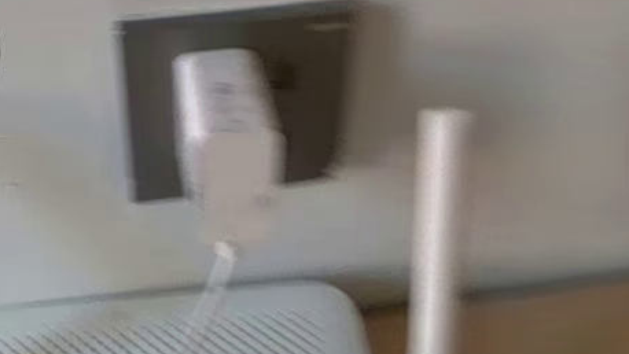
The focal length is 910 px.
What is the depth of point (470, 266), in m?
0.433
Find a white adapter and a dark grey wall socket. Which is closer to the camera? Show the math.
White adapter: pixel (225, 120), depth ≈ 29.9 cm
Dark grey wall socket: pixel (298, 33), depth ≈ 32.9 cm
Depths: 29.9 < 32.9
Closer: white adapter
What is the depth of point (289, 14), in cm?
32.3
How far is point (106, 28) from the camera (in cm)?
32.0
